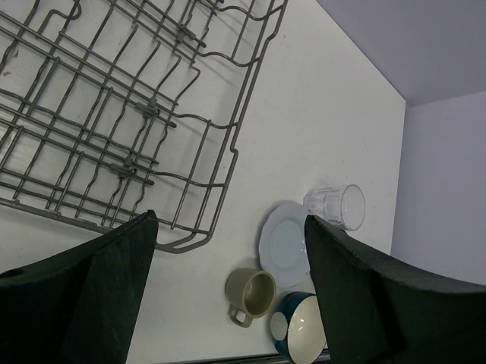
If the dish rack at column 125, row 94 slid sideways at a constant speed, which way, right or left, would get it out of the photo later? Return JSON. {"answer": "right"}
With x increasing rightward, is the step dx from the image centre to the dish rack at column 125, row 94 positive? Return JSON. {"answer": "no"}
